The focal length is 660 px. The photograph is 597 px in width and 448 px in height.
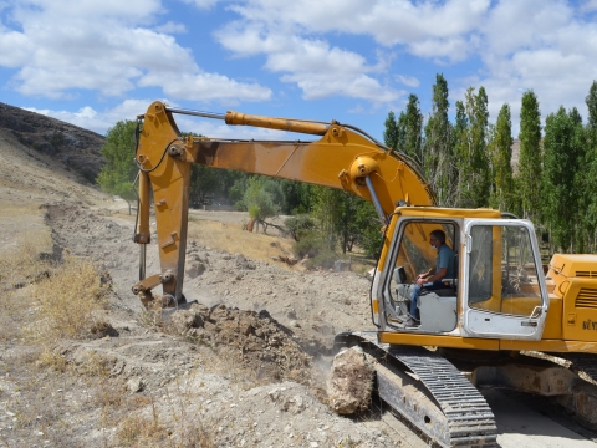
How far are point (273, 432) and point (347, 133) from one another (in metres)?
4.09

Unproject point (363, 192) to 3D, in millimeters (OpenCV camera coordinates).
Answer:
(852, -414, 8536)

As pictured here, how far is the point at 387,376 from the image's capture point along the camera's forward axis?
723 cm

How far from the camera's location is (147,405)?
23.6 ft

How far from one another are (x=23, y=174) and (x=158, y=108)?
142 ft

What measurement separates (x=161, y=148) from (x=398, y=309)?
452cm

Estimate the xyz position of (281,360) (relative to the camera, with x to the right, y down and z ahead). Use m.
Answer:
(-0.23, 1.91, 9.22)

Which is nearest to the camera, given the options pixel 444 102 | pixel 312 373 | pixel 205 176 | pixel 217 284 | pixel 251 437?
pixel 251 437

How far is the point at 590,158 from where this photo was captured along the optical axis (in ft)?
103

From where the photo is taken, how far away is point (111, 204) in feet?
171

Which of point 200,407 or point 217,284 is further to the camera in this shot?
point 217,284

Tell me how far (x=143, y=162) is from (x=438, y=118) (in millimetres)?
19524

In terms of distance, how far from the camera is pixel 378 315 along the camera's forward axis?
7.06 m

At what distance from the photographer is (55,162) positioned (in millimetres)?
74724

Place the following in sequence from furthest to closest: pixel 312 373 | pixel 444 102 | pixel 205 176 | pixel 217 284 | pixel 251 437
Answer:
1. pixel 205 176
2. pixel 444 102
3. pixel 217 284
4. pixel 312 373
5. pixel 251 437

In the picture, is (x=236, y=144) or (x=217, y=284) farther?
(x=217, y=284)

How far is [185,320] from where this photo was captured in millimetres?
9564

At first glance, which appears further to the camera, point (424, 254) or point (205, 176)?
point (205, 176)

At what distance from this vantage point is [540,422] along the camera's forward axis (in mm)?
7398

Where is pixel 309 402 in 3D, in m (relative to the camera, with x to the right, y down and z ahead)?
(0.11, 1.81, 6.66)

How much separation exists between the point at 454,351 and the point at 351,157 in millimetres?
2825

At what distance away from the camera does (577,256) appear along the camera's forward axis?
23.5ft

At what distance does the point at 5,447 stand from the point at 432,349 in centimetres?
481
